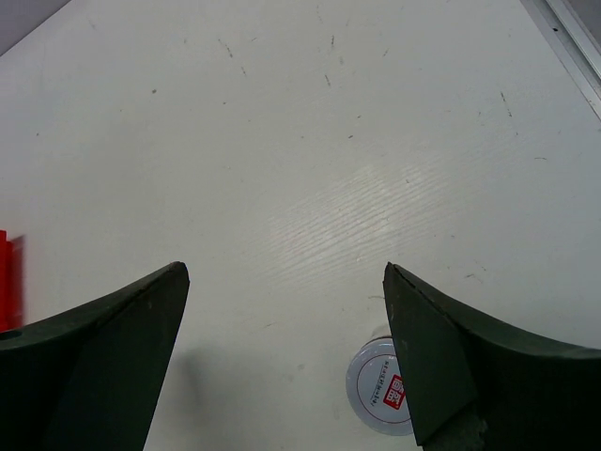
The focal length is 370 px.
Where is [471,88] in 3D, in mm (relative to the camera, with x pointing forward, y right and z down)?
(339, 159, -132)

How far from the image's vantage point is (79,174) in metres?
0.492

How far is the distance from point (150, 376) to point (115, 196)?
0.414 m

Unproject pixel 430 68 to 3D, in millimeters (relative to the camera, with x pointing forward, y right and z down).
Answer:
(354, 126, -158)

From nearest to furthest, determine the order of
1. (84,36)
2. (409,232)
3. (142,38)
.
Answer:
(409,232) < (142,38) < (84,36)

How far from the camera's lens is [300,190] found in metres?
0.384

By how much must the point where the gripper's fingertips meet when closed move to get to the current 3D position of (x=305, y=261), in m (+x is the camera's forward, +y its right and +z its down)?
(0.224, 0.011, 0.014)

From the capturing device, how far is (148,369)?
109mm

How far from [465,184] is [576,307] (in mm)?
133

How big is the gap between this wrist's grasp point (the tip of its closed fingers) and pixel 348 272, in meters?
0.216

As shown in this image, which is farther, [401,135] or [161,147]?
[161,147]

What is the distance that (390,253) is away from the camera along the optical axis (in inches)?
13.64

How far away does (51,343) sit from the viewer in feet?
0.221

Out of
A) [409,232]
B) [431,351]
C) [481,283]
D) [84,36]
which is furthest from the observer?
[84,36]

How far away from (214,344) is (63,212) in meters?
0.289

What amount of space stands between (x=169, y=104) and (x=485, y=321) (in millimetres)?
457

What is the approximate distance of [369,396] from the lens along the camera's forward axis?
0.813 feet

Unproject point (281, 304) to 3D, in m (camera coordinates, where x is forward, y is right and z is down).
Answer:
(0.377, -0.020, 0.075)

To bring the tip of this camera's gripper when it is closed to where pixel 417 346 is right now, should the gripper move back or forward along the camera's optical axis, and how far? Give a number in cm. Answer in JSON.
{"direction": "back", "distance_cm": 3.8}

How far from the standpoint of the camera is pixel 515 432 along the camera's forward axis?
0.219ft

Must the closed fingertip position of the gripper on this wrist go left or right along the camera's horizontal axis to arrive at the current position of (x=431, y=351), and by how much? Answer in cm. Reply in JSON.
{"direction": "right", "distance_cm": 4.2}

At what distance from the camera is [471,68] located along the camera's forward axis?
1.119ft

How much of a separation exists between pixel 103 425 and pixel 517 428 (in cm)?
8.8

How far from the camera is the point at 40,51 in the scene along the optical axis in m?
0.547

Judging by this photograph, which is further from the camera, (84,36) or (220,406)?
(84,36)

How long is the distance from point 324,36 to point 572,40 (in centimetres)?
23.0
